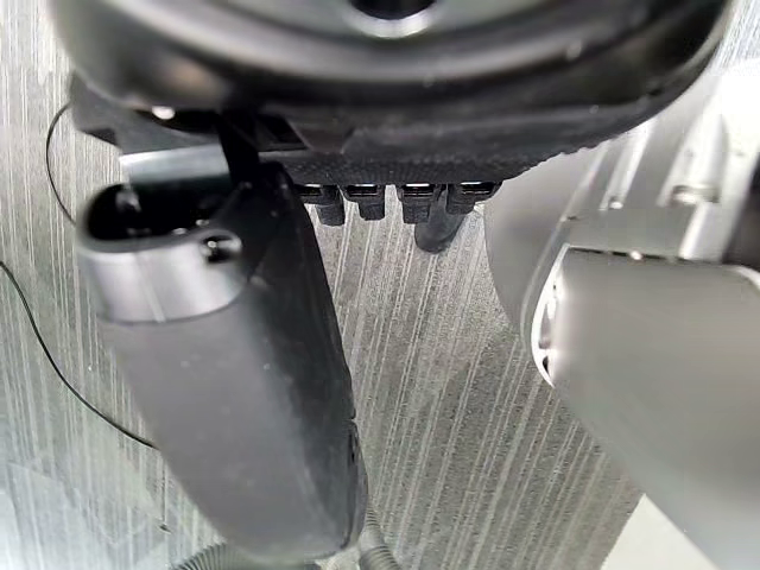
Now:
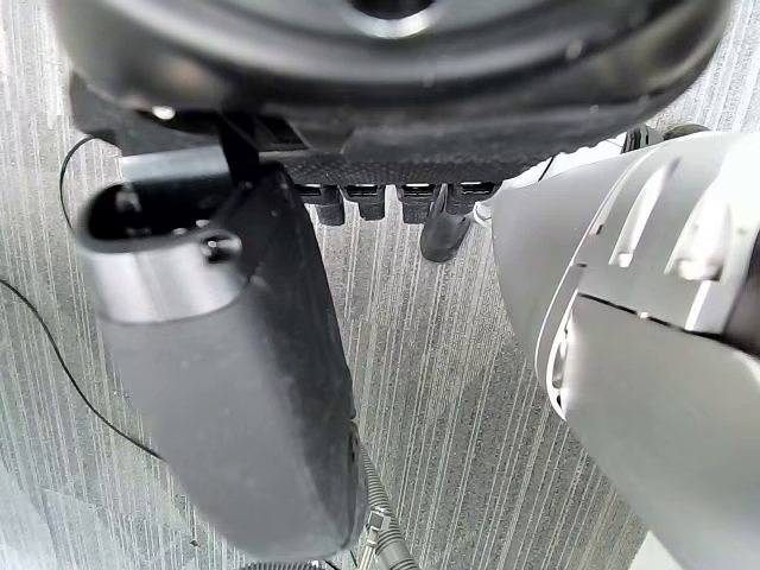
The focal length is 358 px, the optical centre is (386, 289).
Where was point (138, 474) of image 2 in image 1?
[109, 453]
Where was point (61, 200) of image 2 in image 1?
[46, 161]
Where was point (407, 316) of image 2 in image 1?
[396, 305]
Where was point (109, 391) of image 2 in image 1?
[84, 365]
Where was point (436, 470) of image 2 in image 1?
[415, 463]
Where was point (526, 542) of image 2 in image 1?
[500, 539]
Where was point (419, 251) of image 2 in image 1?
[413, 239]
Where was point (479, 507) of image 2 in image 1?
[455, 502]
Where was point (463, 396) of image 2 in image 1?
[447, 389]
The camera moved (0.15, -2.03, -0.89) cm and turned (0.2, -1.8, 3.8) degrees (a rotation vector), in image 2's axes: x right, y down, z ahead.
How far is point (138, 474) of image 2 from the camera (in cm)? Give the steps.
Match in image 1: (109, 453)
Lens distortion: small
Without the rotation = (109, 453) rotated by (-0.2, 1.8, -3.8) degrees = (137, 468)
Parallax in y = 468 - 474 = -6 px, too small to triangulate
Depth by eye ≈ 85.5 cm
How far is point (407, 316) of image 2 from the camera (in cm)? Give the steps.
Match in image 1: (396, 305)
Lens distortion: small
Without the rotation = (396, 305) rotated by (-0.2, 1.8, -3.8) degrees = (408, 305)
Parallax in y = 305 - 316 = -11 px
Pixels from centre = 305 - 289 = 16 px
Depth = (focal length × move down - pixels from centre × move ahead) / parallax = (358 × (-2.03) - 16 × (-0.89)) / (-11) = (-726.74 - (-14.24)) / (-11) = -712.5 / (-11) = 64.8 cm
